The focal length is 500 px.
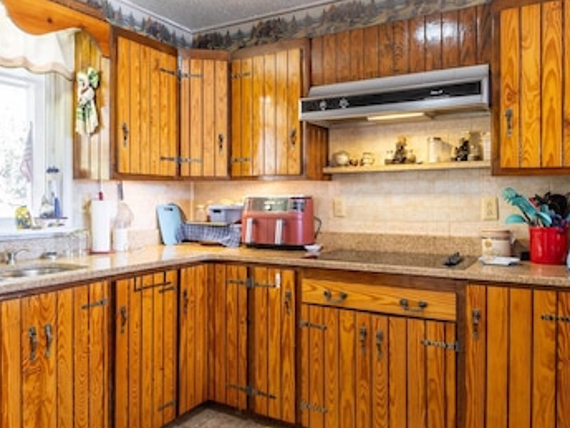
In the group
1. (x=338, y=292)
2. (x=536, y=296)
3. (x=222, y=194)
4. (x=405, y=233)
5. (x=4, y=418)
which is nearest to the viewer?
(x=4, y=418)

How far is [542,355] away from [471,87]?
1212 millimetres

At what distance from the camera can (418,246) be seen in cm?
296

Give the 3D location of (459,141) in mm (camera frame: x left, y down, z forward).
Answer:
(-938, -392, 2865)

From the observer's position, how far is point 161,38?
11.3 feet

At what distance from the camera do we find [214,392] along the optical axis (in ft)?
9.41

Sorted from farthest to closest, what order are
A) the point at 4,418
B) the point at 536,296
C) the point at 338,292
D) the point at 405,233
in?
the point at 405,233 > the point at 338,292 > the point at 536,296 > the point at 4,418

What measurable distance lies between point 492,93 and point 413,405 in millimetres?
1503

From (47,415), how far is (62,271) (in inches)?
23.7

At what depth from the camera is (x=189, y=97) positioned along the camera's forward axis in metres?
3.14

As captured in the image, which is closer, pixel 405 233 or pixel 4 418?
pixel 4 418

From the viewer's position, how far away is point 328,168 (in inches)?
121

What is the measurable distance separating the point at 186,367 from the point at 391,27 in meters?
2.15

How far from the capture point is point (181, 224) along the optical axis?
3505mm

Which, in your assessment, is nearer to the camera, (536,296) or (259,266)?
(536,296)

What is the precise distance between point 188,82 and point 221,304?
1.41m

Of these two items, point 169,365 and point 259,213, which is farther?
point 259,213

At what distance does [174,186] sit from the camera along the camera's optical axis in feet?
11.8

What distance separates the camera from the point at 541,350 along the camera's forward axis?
83.8 inches

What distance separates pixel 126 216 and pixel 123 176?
48 centimetres

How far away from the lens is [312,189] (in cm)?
331

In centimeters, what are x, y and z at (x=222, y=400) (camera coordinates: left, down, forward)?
(37, 108, 285)

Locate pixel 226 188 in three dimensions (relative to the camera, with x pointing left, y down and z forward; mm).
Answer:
(441, -184, 3596)
